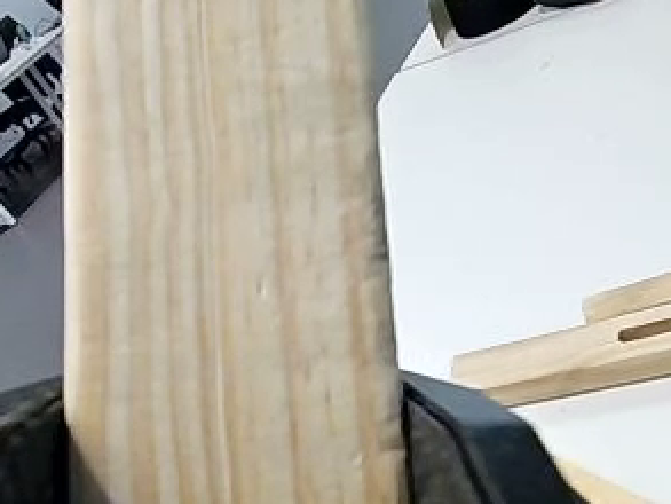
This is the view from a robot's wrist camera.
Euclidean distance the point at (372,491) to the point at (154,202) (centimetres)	4.5
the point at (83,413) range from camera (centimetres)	7.8
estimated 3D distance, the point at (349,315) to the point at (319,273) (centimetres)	0.6
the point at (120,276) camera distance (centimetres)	8.4
